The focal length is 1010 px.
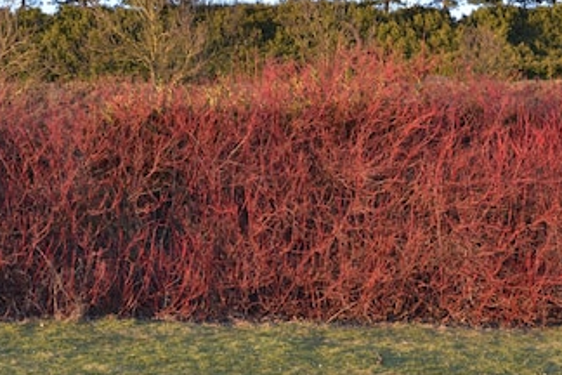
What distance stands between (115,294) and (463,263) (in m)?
2.62

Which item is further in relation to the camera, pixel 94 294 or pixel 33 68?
pixel 33 68

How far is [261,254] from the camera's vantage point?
7646 millimetres

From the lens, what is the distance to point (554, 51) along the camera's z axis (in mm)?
21498

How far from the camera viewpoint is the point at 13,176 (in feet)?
25.0

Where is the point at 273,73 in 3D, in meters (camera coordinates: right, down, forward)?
(-0.06, -0.93, 8.28)

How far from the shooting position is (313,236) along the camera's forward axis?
7.75 metres

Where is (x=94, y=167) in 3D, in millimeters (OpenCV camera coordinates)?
(-1457, -154, 7839)

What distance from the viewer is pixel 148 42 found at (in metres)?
17.5

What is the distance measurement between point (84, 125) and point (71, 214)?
2.37ft

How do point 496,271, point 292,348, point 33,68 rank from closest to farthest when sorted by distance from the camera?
point 292,348
point 496,271
point 33,68

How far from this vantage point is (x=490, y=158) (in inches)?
310

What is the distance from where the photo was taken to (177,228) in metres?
7.88

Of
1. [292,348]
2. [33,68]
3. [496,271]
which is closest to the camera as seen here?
[292,348]

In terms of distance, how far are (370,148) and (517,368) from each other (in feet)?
7.84

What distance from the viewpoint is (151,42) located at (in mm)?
17282

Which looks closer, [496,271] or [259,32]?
[496,271]

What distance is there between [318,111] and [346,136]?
0.29 metres

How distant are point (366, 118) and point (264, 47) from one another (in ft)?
43.5

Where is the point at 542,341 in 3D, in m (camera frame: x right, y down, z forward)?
(1.75, 1.03, 7.01)

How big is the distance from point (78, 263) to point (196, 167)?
1159mm

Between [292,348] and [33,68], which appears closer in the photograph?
[292,348]

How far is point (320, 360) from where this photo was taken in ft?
20.1
